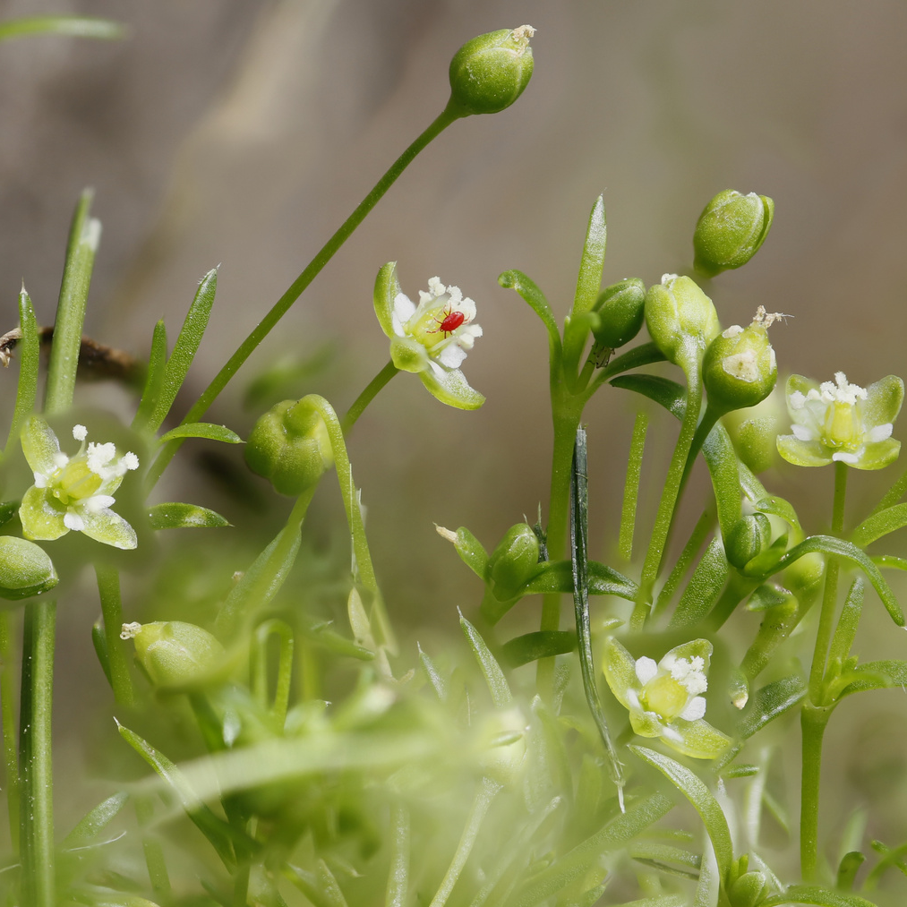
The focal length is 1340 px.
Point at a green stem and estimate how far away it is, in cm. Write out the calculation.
Pixel: (304, 283)
Endpoints: (148, 483), (449, 106)
Apparent span = √((449 - 148)² + (483 - 106)²) = 482 px
Actual span ≈ 1.0 cm
Depth = focal length · actual span / apparent span = 1340 · 1.0 / 482 = 2.8 cm
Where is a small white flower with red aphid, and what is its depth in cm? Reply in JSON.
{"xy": [429, 335], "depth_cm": 2.9}
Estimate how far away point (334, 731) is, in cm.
2.5
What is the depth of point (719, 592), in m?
0.028
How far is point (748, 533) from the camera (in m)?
0.026
